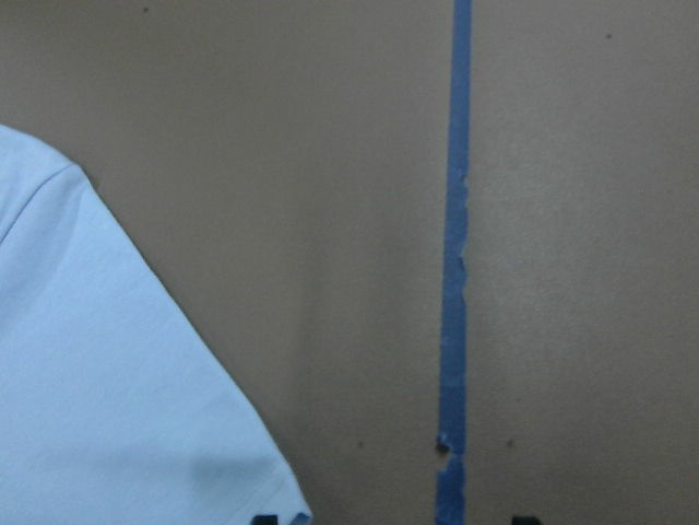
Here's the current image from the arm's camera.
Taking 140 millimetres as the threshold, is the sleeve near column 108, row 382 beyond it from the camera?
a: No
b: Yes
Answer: b
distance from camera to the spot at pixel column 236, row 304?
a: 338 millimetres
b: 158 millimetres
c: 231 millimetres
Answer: c
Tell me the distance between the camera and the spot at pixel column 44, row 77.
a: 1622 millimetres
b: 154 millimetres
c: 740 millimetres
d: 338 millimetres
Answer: d
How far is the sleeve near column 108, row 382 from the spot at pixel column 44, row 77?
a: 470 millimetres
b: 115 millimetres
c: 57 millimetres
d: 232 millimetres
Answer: d
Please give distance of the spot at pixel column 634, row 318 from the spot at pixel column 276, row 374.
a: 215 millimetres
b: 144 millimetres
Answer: b
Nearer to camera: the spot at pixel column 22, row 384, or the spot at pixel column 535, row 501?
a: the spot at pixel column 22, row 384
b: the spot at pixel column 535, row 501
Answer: b
